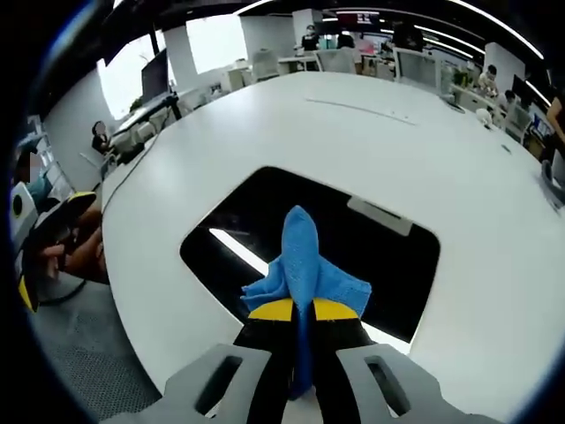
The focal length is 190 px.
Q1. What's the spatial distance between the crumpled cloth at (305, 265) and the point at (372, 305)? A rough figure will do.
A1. 6 centimeters

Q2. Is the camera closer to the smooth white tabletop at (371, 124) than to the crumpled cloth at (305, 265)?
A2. nope

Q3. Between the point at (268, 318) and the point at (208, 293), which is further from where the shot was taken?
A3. the point at (208, 293)

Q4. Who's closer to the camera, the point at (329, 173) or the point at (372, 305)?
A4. the point at (372, 305)

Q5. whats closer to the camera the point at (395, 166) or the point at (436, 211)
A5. the point at (436, 211)

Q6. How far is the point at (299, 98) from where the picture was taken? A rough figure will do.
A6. 46 centimeters

